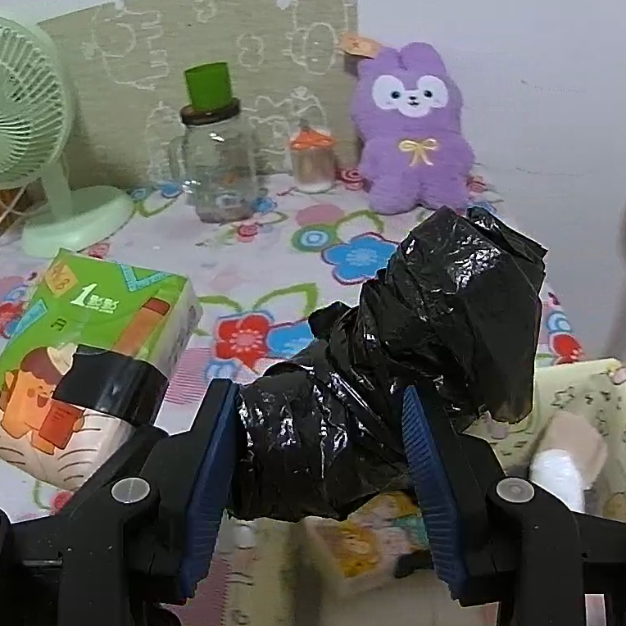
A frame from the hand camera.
the purple plush est. width: 0.119 m
sensor-to-purple plush distance: 0.558 m
depth reading for the black plastic bag: 0.107 m
